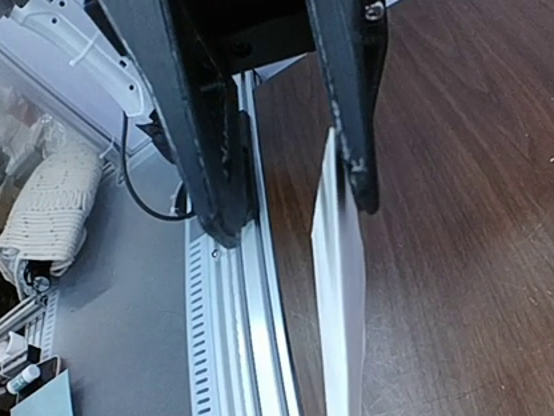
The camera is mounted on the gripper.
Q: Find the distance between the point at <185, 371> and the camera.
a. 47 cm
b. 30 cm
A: a
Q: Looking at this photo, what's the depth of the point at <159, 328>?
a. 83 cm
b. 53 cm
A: b
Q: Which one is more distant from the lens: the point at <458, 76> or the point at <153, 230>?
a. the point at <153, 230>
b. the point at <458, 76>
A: a
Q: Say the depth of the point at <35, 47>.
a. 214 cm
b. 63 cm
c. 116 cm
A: b
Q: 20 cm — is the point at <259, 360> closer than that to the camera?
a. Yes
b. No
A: b
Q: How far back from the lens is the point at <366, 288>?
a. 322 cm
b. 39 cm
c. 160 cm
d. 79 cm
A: b
